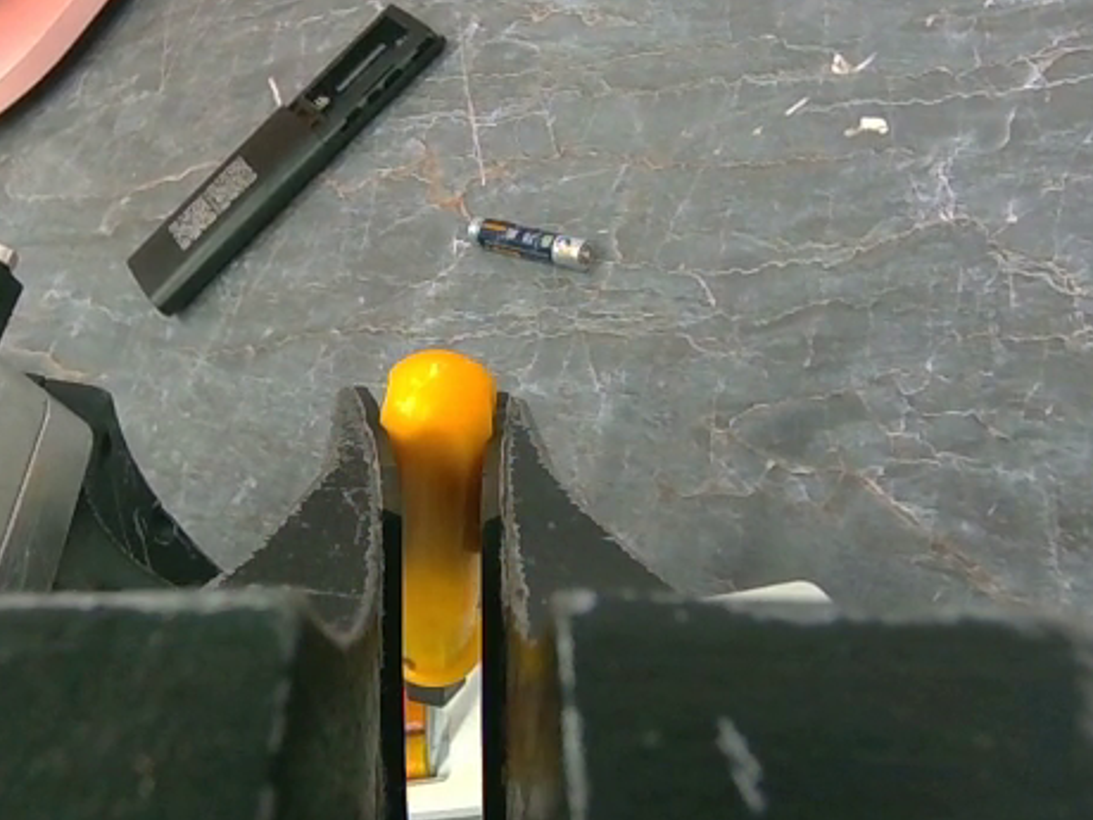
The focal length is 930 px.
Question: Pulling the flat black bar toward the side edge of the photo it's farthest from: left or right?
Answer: right

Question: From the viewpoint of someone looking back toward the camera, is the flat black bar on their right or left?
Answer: right

